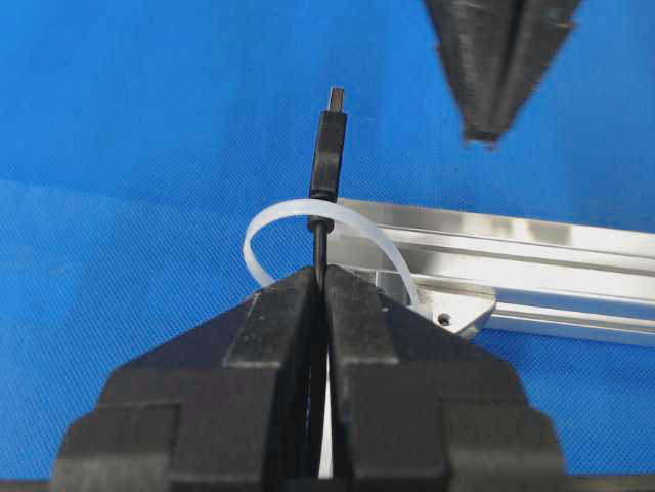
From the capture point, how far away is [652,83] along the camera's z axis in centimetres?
29.9

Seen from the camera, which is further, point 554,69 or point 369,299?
point 554,69

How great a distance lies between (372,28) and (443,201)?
0.11 m

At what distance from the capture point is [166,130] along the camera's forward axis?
277 mm

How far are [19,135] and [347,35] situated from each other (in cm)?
15.2

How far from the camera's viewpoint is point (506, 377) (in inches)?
3.32

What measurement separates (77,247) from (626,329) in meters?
0.19

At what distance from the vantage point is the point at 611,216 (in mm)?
256

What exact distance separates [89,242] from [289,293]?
0.14 m

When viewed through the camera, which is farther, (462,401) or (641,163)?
(641,163)

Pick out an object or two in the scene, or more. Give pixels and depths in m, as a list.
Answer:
- triangular corner bracket (461,313): 0.205 m

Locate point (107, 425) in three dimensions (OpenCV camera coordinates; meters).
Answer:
(-0.024, 0.019, 0.074)

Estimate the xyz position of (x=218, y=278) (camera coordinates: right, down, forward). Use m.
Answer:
(-0.037, 0.008, 0.236)

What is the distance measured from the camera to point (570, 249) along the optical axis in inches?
8.43

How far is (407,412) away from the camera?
3.08 inches

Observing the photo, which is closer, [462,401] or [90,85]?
[462,401]

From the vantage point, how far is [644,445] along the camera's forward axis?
0.21 metres

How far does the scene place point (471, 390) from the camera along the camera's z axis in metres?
0.08
